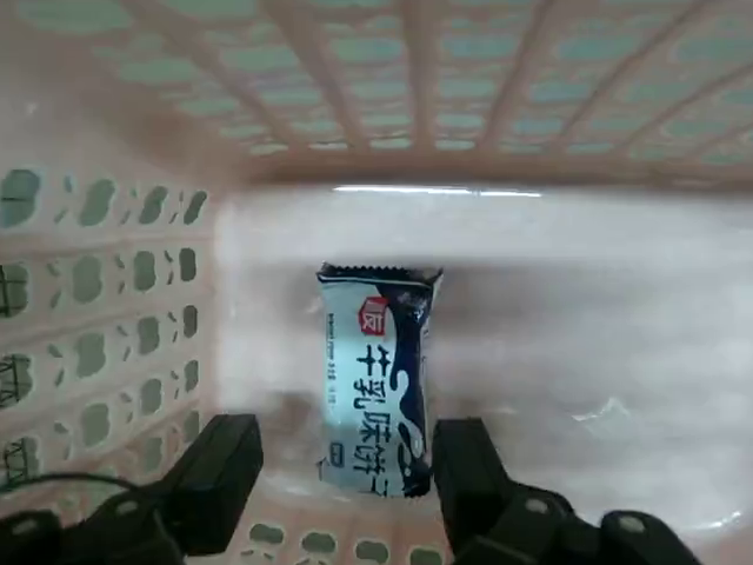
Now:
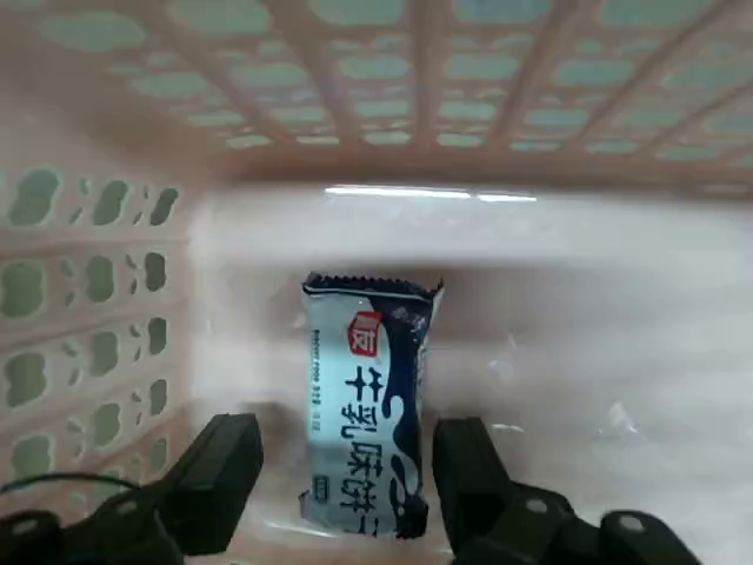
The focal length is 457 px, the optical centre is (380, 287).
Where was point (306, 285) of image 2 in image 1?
[320, 274]
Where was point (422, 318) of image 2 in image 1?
[424, 302]
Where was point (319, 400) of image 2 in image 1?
[334, 376]
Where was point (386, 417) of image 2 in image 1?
[393, 389]
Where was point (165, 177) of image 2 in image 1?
[193, 179]
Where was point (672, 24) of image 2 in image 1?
[611, 58]
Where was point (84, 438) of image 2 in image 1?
[133, 408]
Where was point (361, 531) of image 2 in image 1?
[373, 491]
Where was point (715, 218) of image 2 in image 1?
[688, 209]
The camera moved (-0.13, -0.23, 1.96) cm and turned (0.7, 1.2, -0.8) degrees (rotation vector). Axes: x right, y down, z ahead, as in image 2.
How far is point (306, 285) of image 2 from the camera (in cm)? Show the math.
Match in image 1: (320, 274)
Lens distortion: small
Without the rotation = (320, 274) rotated by (-0.7, -1.2, 0.8) degrees = (310, 279)
Shift in y = 279 − 285 = -6 px, too small to triangulate
Depth ≈ 16.1 cm
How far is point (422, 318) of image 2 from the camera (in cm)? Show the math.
Match in image 1: (424, 302)
Lens distortion: small
Without the rotation = (424, 302) rotated by (-0.7, -1.2, 0.8) degrees = (414, 308)
Shift in y = 308 − 318 = -10 px
Pixels from centre = 308 − 287 = 21 px
Depth = (focal length × move down − pixels from centre × move ahead) ÷ shift = (457 × (-0.23) − 21 × 1.96) ÷ (-10) = (-105.11 − 41.16) ÷ (-10) = -146.27 ÷ (-10) = 14.6 cm
